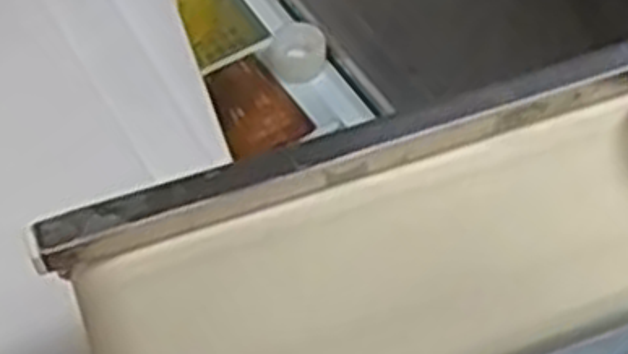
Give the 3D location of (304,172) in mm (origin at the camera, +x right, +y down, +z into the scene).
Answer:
(-4, -2, 460)

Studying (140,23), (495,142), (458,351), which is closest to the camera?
(458,351)

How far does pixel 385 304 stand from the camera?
0.440 metres

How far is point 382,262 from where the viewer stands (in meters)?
0.451

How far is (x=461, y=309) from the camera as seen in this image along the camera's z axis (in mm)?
441

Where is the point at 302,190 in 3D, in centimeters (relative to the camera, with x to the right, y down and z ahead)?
(-0.5, 0.6, 46.3)

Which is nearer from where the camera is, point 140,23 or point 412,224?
point 412,224

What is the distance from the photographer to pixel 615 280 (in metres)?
0.449

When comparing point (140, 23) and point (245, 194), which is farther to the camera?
point (140, 23)

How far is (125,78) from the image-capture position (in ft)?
2.368

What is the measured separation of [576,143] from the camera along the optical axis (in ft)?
1.586

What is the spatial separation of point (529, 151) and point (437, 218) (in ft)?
0.178

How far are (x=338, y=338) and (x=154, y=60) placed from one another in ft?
1.142

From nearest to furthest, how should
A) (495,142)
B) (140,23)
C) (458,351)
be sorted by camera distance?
(458,351) < (495,142) < (140,23)

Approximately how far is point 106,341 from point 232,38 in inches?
17.57

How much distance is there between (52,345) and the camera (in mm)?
575

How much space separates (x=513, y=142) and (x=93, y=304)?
0.192 metres

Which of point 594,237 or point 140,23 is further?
point 140,23

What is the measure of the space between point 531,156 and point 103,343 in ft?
0.650

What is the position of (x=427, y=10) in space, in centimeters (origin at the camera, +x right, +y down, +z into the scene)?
(14.9, -21.7, 144.7)

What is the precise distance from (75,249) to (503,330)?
0.564ft

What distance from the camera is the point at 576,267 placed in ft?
1.495

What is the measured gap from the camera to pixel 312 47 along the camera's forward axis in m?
0.783
